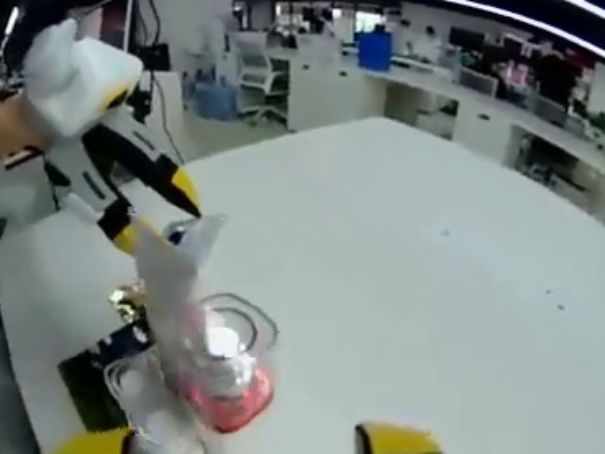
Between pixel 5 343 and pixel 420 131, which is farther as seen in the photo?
pixel 420 131

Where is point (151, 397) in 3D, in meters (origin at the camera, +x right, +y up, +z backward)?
(-0.071, -0.081, -0.138)

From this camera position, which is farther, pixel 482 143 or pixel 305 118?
pixel 305 118

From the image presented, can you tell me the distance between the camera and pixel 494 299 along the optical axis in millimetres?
404

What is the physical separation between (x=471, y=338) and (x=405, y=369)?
10.1cm

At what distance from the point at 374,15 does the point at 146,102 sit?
16.804 ft

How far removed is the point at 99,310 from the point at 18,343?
10.7cm

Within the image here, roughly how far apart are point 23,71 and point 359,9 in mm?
5639

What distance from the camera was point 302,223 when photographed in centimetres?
50.6

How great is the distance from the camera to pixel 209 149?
2609mm

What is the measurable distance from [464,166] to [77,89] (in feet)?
2.839

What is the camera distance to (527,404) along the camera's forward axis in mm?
270

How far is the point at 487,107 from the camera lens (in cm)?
205.8

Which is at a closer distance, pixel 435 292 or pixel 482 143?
pixel 435 292

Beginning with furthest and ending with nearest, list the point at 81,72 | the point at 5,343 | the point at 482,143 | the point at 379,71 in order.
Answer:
the point at 379,71, the point at 482,143, the point at 5,343, the point at 81,72

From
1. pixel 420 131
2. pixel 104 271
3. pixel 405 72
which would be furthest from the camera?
pixel 405 72

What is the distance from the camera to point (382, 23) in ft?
15.132

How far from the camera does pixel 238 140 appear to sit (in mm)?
2859

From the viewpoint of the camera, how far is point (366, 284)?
0.405 meters

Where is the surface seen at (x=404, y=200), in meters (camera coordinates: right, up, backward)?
(0.184, 0.050, -0.604)

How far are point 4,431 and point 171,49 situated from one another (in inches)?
173.26

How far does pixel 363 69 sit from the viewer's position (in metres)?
2.573

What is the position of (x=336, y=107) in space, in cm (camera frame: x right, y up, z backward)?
(30.4, 99.0, -273.0)
